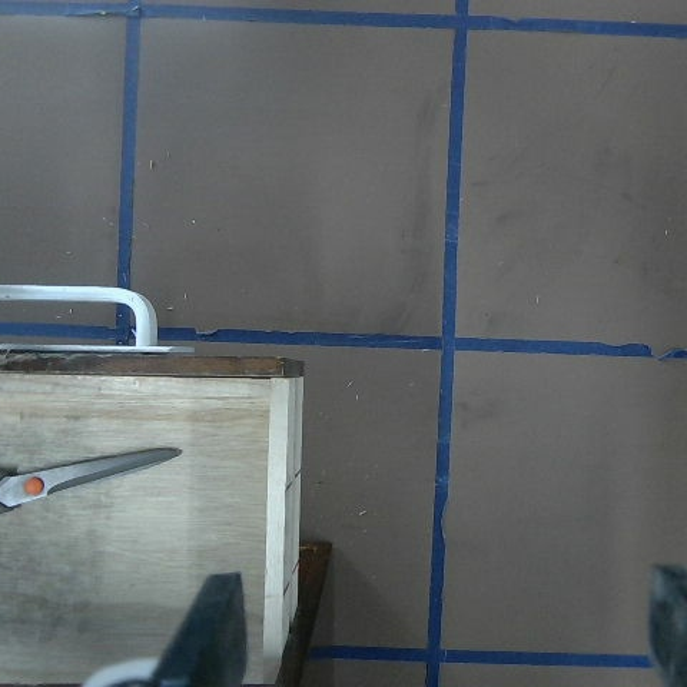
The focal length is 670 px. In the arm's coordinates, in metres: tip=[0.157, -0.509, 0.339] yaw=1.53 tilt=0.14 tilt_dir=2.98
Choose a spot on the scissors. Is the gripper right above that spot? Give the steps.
Scissors: pixel (60, 478)
Where the gripper would land: (405, 437)
Error right in the picture ≈ -0.196 m
Error up in the picture ≈ -0.006 m
Picture right, in the arm's axes = (cos(yaw), sin(yaw)) = (cos(1.53), sin(1.53)) = (0.041, 0.999)
Picture up, in the arm's axes = (-sin(yaw), cos(yaw)) = (-0.999, 0.041)
Move = error right * picture right + error up * picture up = -0.196 * (0.041, 0.999) + (-0.006) * (-0.999, 0.041) = (-0.002, -0.196) m
Target = tip + move = (0.157, -0.509) + (-0.002, -0.196) = (0.155, -0.705) m
Distance to move = sqrt((-0.002)^2 + (-0.196)^2) = 0.196 m
Lined up (within 0.02 m)? 0.196 >= 0.02, so no
